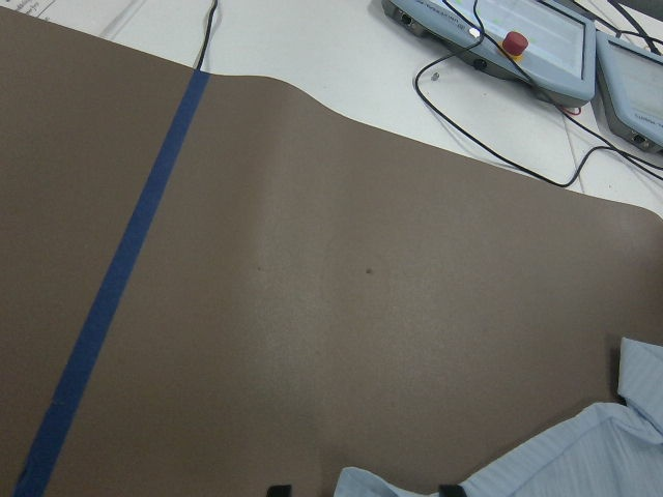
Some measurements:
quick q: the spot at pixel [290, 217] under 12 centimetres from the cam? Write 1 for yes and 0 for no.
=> 0
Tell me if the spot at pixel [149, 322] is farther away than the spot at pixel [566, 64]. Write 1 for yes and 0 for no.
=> 0
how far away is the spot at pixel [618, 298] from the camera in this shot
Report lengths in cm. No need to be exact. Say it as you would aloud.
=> Thirty-one centimetres
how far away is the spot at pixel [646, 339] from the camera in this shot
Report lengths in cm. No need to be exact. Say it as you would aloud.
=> Thirty centimetres
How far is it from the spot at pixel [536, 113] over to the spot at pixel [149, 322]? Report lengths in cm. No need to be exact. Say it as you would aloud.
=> Fifty-six centimetres
